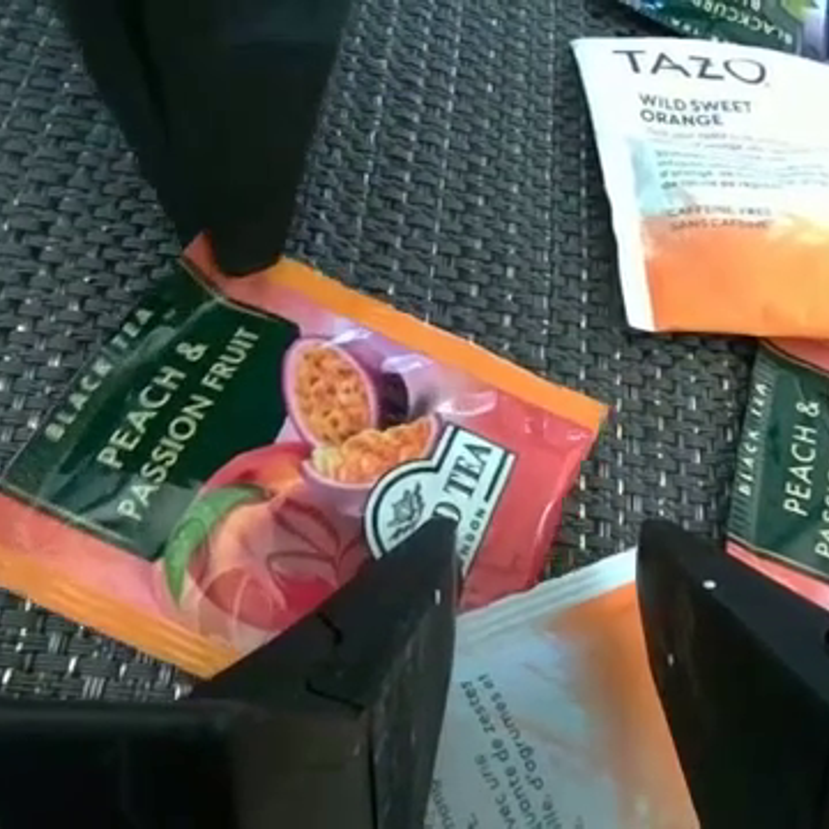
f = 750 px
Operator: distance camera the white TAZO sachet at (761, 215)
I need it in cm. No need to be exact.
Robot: Looking through the camera, the white TAZO sachet at (761, 215) is about 14 centimeters away.
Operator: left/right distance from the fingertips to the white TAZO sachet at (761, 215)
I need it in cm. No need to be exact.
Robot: For the fingers to line up with the white TAZO sachet at (761, 215), the hand should shift 5 centimeters right.
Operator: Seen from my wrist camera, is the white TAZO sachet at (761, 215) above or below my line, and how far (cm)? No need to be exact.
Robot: Seen from the wrist camera, the white TAZO sachet at (761, 215) sits off the gripper axis vertically, at 4 centimeters up.
